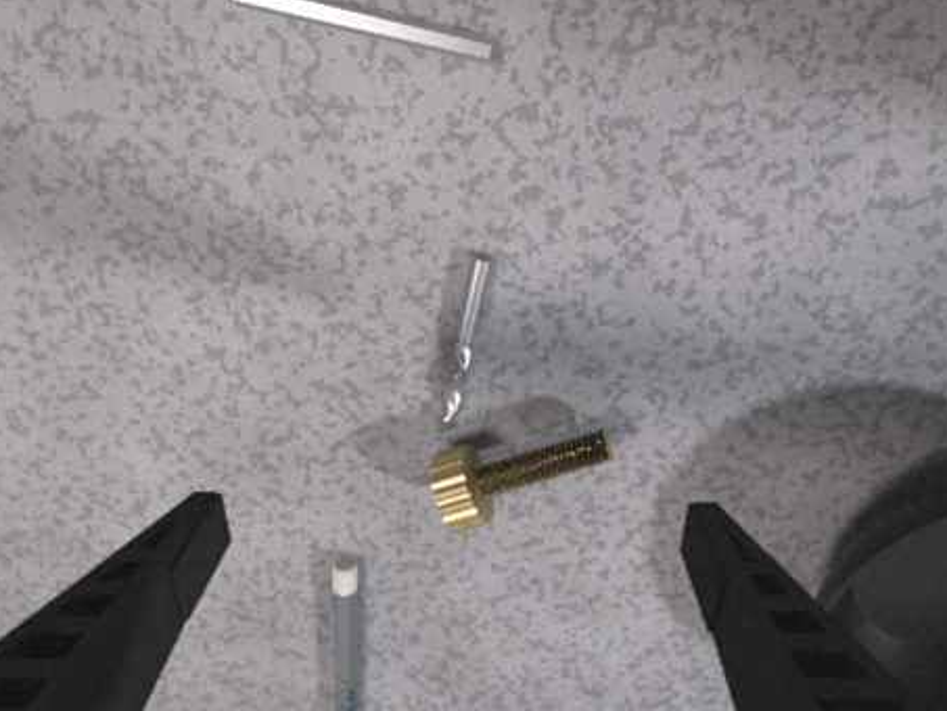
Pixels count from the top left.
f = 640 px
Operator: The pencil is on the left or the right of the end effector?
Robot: left
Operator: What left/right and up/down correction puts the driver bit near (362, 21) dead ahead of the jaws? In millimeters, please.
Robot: left 28 millimeters, up 102 millimeters
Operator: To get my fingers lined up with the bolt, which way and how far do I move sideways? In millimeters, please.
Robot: right 2 millimeters
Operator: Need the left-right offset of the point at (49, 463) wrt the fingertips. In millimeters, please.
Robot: left 169 millimeters
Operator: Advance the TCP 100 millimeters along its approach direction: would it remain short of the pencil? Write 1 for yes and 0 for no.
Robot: 0
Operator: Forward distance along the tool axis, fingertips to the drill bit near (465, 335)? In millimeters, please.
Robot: 76 millimeters
